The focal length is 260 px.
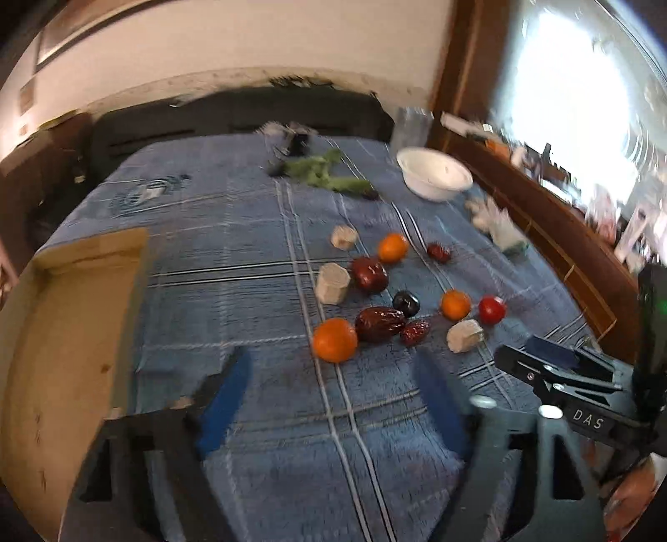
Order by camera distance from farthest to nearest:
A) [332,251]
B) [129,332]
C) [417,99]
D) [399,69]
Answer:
[417,99]
[399,69]
[332,251]
[129,332]

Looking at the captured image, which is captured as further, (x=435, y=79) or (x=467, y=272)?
(x=435, y=79)

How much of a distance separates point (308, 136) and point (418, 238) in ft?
1.103

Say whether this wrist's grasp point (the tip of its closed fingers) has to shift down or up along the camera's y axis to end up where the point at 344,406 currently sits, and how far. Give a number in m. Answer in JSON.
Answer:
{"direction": "down", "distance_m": 0.053}

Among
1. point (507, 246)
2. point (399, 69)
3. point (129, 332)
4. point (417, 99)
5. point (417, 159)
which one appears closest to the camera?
point (129, 332)

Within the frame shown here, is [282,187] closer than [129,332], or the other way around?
[129,332]

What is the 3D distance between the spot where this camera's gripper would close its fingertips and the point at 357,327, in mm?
76

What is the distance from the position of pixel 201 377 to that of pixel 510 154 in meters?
1.041

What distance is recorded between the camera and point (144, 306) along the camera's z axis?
191 mm

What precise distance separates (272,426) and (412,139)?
0.576 meters

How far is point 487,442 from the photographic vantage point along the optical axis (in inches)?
2.13

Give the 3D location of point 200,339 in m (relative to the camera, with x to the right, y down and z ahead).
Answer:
(-0.106, 0.047, 0.183)

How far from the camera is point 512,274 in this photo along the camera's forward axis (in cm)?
29.0

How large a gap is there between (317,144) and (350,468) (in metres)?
0.625

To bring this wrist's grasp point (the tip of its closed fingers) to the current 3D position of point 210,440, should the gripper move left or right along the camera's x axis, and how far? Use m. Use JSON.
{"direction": "left", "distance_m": 0.042}

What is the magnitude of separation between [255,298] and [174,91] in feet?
5.299

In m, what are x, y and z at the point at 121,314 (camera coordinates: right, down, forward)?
(-0.191, 0.030, 0.173)

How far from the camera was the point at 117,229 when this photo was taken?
256 mm

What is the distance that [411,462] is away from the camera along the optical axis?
13.6 centimetres

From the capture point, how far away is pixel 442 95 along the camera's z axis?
3.324 ft

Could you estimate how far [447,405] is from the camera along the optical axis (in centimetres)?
7.8

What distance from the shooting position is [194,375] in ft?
0.525

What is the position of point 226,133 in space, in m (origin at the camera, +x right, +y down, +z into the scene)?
(-0.529, -0.739, 1.054)

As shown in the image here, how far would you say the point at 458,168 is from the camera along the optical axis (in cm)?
43.4

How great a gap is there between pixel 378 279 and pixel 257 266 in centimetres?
12.0

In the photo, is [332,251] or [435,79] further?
[435,79]

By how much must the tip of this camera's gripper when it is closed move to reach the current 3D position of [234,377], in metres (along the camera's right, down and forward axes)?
(-0.040, 0.005, -0.036)
